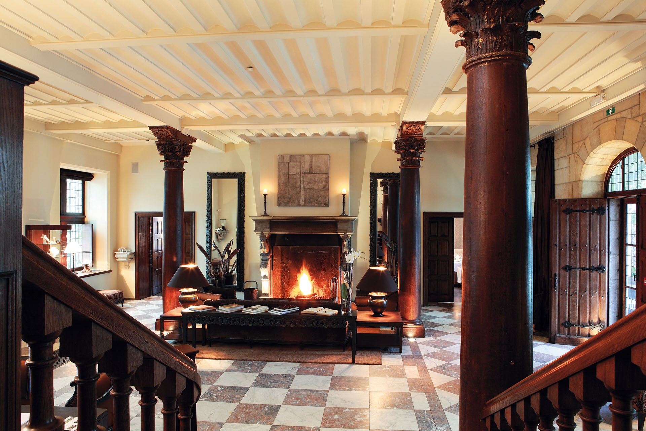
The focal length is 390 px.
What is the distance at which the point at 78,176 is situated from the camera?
8.62 m

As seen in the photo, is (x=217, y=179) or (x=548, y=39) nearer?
(x=548, y=39)

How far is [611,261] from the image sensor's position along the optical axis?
5.75 metres

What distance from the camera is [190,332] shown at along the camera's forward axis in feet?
19.3

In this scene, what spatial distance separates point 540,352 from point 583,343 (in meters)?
5.38

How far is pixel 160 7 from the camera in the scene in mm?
3148

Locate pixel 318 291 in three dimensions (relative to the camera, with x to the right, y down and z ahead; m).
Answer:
(-0.11, 1.64, 8.42)

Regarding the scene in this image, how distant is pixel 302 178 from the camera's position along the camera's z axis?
8.48 m

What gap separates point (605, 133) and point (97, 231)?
9.99m

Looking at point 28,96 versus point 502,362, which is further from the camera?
point 28,96

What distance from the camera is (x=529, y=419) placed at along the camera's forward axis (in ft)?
4.49

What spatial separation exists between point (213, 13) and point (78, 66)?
2.13 meters

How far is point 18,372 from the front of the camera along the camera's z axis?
0.67 metres

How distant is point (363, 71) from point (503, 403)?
3792mm

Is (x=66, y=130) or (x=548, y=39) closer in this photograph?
(x=548, y=39)

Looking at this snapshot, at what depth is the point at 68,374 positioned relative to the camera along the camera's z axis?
15.4ft

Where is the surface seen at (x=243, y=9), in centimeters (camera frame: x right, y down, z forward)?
(-65, -167, 317)

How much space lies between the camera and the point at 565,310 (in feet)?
19.6

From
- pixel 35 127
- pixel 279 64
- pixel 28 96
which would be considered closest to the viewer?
pixel 279 64

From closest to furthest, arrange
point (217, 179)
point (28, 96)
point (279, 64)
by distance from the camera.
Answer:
point (279, 64)
point (28, 96)
point (217, 179)

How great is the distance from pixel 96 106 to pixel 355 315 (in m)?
4.94

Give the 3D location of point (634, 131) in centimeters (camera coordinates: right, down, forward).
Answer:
(384, -104, 482)

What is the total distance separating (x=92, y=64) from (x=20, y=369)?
457cm
